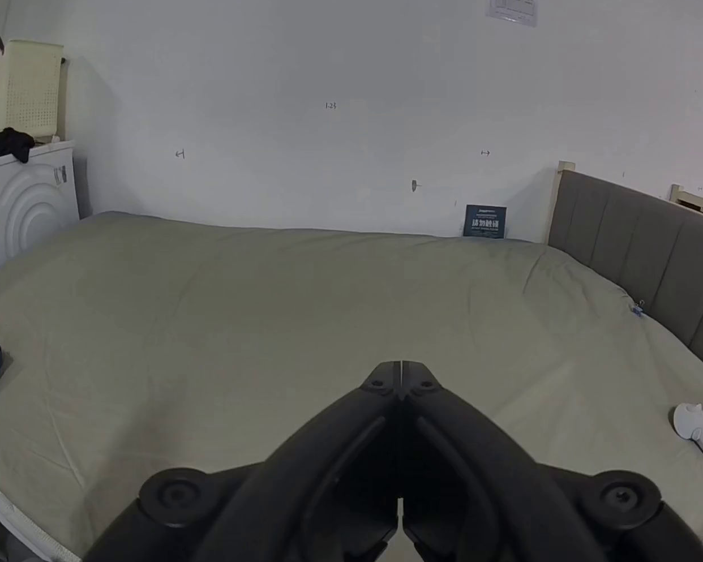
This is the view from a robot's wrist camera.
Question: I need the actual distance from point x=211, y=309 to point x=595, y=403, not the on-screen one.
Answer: 0.758 m.

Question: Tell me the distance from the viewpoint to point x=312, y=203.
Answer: 1.228 m.

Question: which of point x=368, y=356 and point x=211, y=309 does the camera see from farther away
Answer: Point x=211, y=309.

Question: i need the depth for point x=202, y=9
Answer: 0.894 m.

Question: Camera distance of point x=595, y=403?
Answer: 0.411 m.

